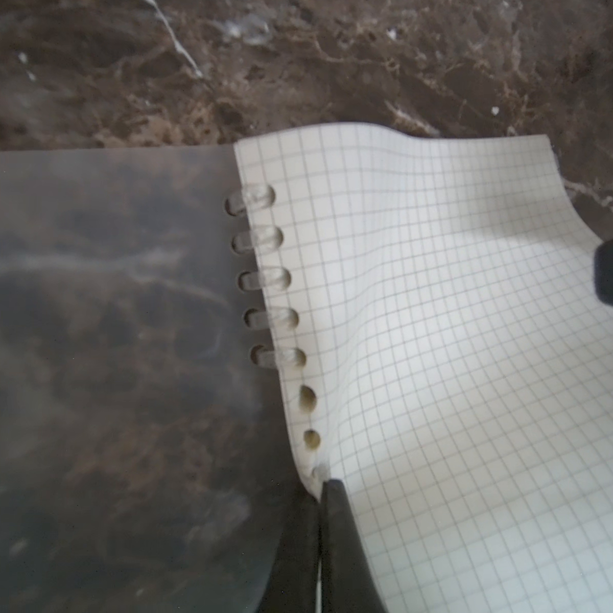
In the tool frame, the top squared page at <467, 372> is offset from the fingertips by 0.049 meters to the right, 0.019 meters up and 0.029 meters forward.
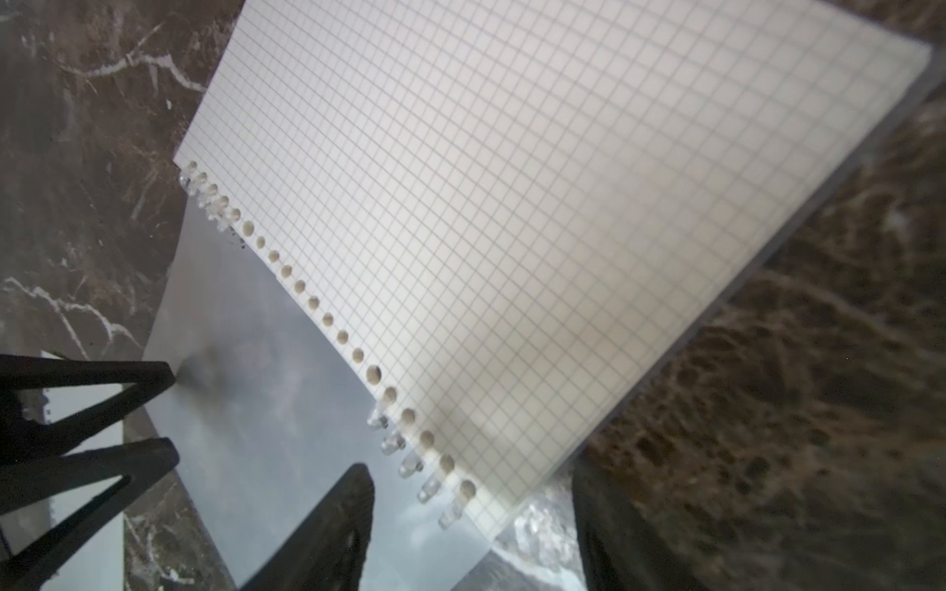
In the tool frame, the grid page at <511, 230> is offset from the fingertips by 0.012 meters to the right, 0.059 meters up and 0.035 meters forward.
